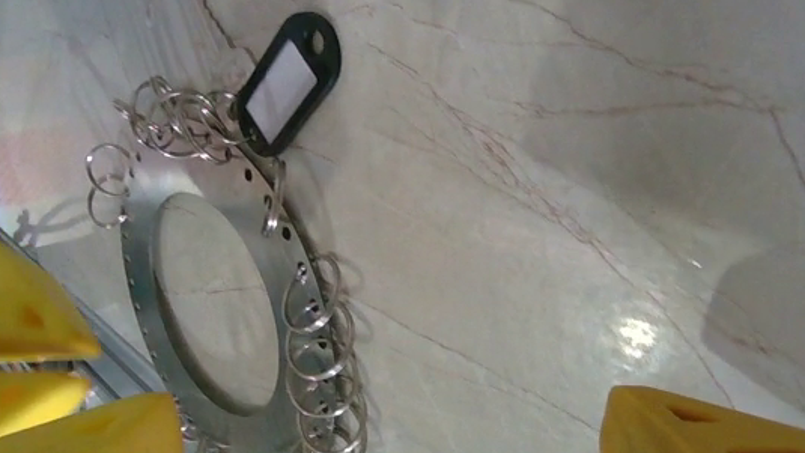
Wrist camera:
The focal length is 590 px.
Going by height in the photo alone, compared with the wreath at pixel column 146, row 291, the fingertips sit lower.
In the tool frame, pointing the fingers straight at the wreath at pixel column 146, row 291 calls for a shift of 105 millimeters left and 78 millimeters down.
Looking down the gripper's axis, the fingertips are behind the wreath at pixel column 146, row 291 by 147 millimeters.
